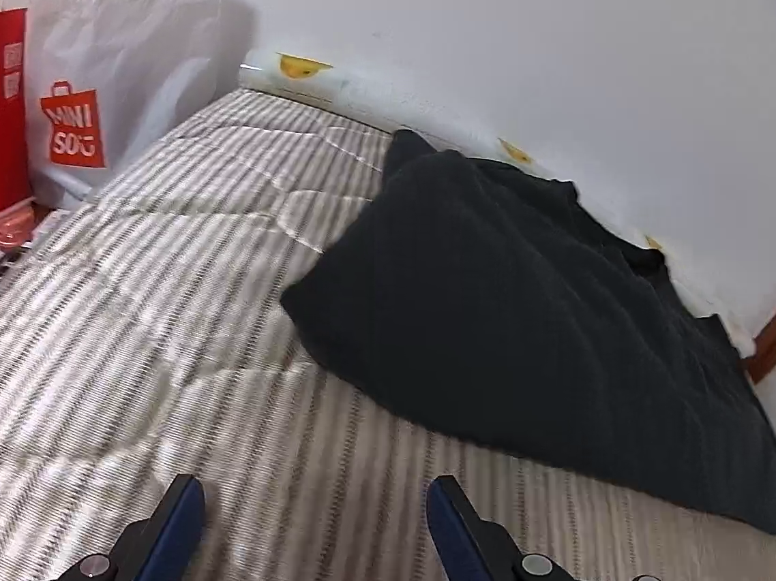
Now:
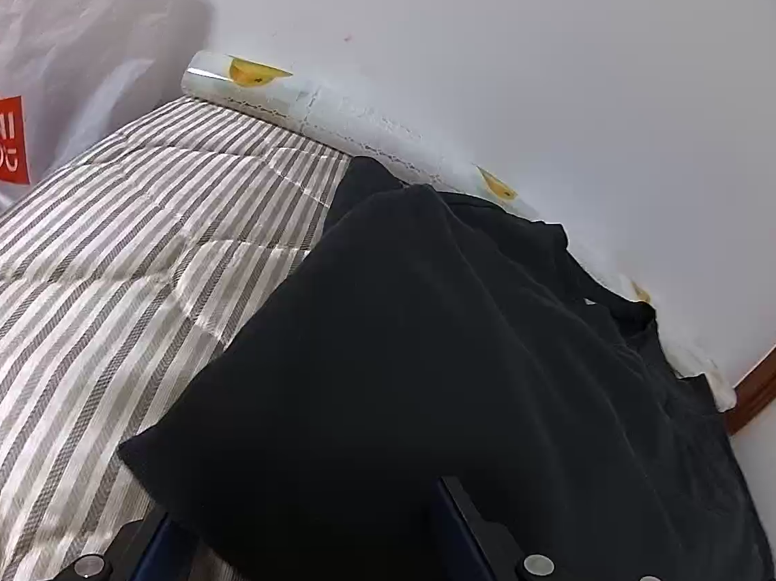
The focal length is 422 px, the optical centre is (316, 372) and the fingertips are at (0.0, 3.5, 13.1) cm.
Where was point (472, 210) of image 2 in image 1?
[497, 171]
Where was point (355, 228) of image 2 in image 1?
[403, 185]
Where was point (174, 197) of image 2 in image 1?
[261, 161]
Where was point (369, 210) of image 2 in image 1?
[413, 172]
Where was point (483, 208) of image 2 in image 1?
[505, 170]
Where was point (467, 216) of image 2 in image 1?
[494, 176]
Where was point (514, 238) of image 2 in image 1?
[534, 194]
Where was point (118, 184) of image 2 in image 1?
[213, 153]
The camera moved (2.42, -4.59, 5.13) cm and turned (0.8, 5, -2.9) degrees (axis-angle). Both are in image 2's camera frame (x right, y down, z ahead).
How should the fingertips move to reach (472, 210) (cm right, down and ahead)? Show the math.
Same point in image 1: (497, 171)
Lens distortion: too large to triangulate
Depth by eye ~ 28.7 cm
Right of the camera ~ 11.9 cm
Down from the camera ~ -12.3 cm
Offset = (right, down, depth) - fingertips = (11.9, -12.3, 28.7) - (0.0, 3.5, 13.1) = (11.9, -15.8, 15.6) cm
If I closed now, would that point be between the fingertips? no
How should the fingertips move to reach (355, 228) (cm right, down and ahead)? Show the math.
Same point in image 1: (403, 185)
Lens distortion: too large to triangulate
Depth by eye ~ 16.6 cm
Right of the camera ~ 1.6 cm
Down from the camera ~ -5.9 cm
Offset = (right, down, depth) - fingertips = (1.6, -5.9, 16.6) - (0.0, 3.5, 13.1) = (1.6, -9.4, 3.5) cm
If I closed now, would that point be between the fingertips? no
